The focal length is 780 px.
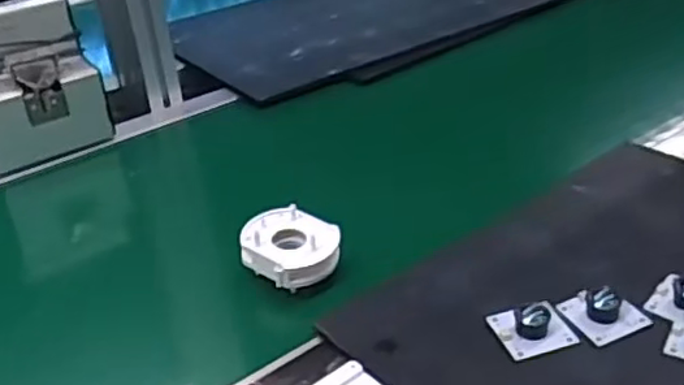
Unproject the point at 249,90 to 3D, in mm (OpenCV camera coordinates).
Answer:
(-106, -117, 888)

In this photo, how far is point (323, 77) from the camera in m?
0.892

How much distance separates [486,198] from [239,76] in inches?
12.84

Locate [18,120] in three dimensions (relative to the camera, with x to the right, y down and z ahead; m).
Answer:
(-0.310, -0.069, 0.751)

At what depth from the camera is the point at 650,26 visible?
1020mm

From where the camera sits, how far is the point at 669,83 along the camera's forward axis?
2.903 feet

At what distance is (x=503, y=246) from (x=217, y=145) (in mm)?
421

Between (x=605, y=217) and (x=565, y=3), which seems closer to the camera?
(x=605, y=217)

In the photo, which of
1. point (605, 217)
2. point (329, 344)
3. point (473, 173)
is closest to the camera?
point (329, 344)

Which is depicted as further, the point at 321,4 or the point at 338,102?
the point at 321,4

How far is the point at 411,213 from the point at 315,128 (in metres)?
0.149

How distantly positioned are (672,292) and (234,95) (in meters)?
0.546

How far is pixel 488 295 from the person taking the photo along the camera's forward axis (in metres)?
0.526

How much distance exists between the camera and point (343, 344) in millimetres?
505

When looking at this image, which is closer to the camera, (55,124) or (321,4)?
(55,124)

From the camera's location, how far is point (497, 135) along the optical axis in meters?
0.870

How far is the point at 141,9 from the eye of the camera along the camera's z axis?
84.3 cm

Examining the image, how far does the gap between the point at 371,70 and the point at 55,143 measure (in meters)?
0.362

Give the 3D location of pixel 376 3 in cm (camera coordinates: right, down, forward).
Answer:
(5.1, -27.9, 114.1)

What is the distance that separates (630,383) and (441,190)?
434mm

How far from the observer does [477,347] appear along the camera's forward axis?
19.21 inches

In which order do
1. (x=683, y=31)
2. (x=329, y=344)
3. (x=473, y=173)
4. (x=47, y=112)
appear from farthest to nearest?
1. (x=683, y=31)
2. (x=473, y=173)
3. (x=47, y=112)
4. (x=329, y=344)

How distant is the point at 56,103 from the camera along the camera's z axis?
0.768 meters
